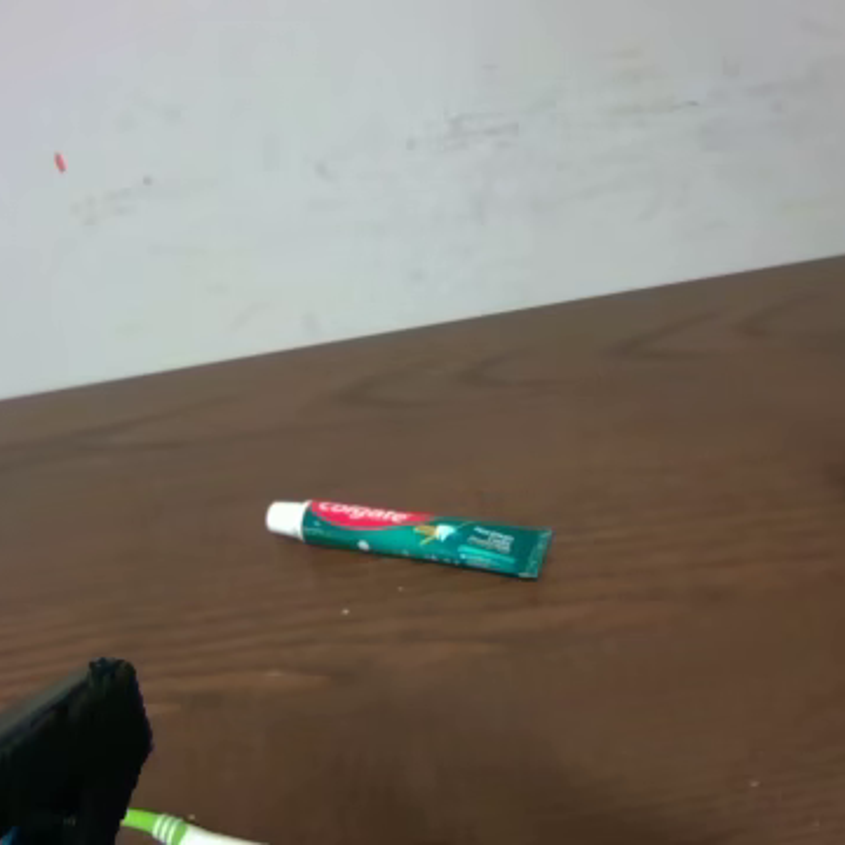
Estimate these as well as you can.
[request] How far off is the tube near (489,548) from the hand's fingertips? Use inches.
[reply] Close to 10.6 inches.
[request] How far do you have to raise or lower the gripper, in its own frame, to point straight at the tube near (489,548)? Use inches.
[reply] The gripper should go 5.6 inches down.
